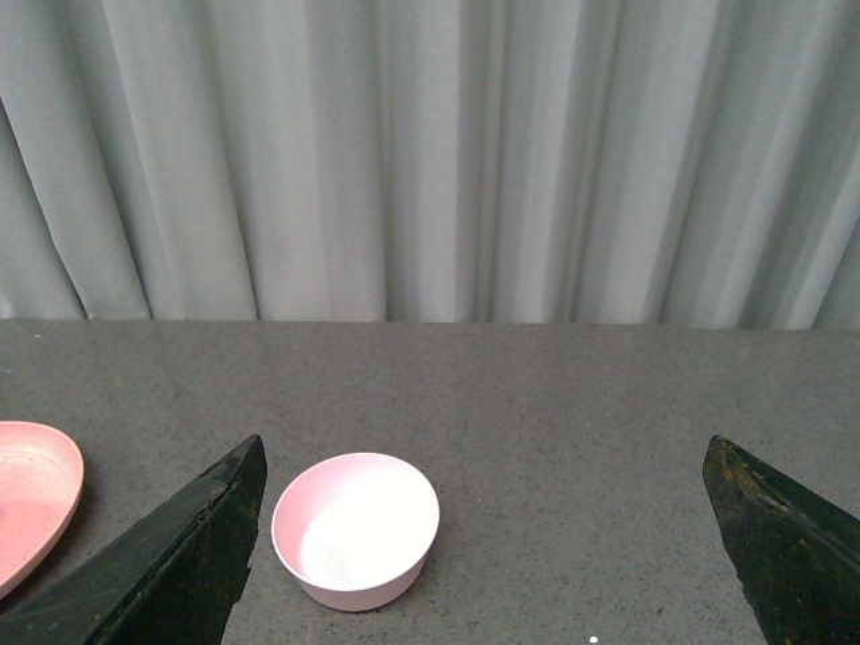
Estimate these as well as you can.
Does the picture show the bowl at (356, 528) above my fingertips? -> no
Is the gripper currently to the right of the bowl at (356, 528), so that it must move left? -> yes
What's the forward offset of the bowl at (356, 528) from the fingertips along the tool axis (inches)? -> 9 inches
